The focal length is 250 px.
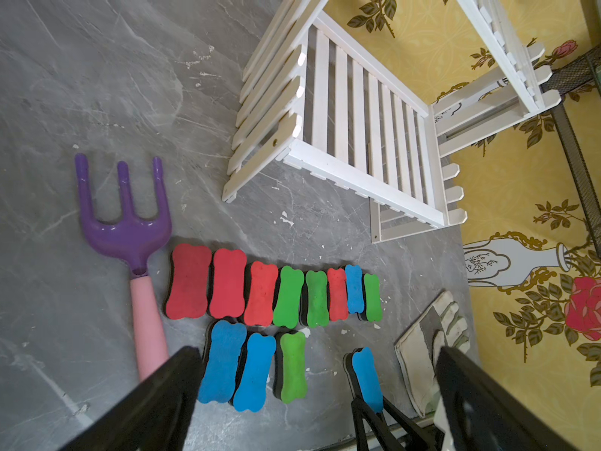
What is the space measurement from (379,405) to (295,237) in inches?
9.17

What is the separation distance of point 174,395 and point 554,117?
0.85 meters

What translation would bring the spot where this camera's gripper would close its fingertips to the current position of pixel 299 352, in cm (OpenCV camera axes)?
(-0.6, 10.3, 22.7)

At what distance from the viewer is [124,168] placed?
26.7 centimetres

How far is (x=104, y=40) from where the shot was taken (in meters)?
0.29

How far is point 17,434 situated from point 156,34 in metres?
0.40

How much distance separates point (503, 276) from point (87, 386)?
872mm

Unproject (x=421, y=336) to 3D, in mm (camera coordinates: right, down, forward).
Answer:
(243, 207, 493)

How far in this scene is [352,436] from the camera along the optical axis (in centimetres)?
36.4

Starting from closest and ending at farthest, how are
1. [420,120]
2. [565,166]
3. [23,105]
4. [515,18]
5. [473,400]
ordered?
[473,400] < [23,105] < [420,120] < [515,18] < [565,166]

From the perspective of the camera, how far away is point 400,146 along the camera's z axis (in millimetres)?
361

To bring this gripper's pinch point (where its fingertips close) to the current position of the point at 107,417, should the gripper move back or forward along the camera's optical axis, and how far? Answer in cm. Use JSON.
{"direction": "back", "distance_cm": 2.5}

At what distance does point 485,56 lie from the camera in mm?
606

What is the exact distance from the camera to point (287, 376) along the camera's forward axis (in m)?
0.31

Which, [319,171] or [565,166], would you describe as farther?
[565,166]

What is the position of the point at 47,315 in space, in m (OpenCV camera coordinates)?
(-0.210, 0.070, 0.224)

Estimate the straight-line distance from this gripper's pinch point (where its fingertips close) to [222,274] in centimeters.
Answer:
21.7

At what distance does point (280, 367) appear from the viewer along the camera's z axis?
1.021 feet

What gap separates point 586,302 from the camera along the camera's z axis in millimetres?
536

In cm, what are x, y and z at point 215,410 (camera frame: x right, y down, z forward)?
(-9.0, 18.5, 27.9)

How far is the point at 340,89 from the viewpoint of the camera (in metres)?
0.30

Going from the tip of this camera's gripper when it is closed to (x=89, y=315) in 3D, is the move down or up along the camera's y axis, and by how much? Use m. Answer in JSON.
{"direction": "down", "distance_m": 0.027}

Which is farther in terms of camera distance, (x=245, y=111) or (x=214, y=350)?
(x=245, y=111)

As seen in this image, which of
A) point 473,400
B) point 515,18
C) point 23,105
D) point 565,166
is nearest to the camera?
point 473,400

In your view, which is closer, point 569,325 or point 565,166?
point 569,325

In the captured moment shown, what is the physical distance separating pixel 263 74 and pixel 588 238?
79.0cm

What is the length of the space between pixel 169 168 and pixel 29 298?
0.16 metres
